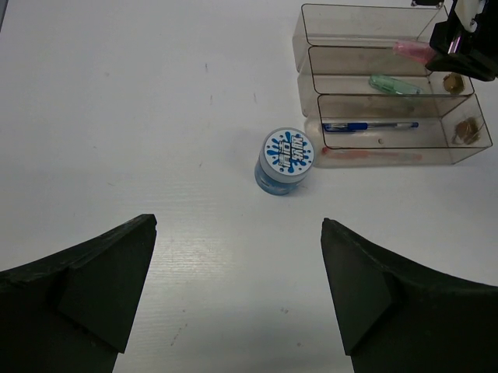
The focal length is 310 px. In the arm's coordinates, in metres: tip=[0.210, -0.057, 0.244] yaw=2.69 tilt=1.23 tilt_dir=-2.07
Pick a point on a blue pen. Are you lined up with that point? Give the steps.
Blue pen: pixel (329, 127)
Where the gripper would land if lowered vertically: (220, 267)
Error right in the image ~ 0.150 m
Error up in the image ~ 0.198 m
Image right, in the arm's axes = (cos(yaw), sin(yaw)) = (cos(2.69), sin(2.69)) = (-0.900, 0.436)
Image up, in the arm's axes = (-sin(yaw), cos(yaw)) = (-0.436, -0.900)
Move = error right * image right + error up * image up = 0.150 * (-0.900, 0.436) + 0.198 * (-0.436, -0.900) = (-0.221, -0.113) m
Goal = tip + move = (0.210, -0.057) + (-0.221, -0.113) = (-0.011, -0.170) m
Distance to move = sqrt((-0.221)**2 + (-0.113)**2) = 0.248 m
Lined up (within 0.02 m)? 0.248 >= 0.02, so no
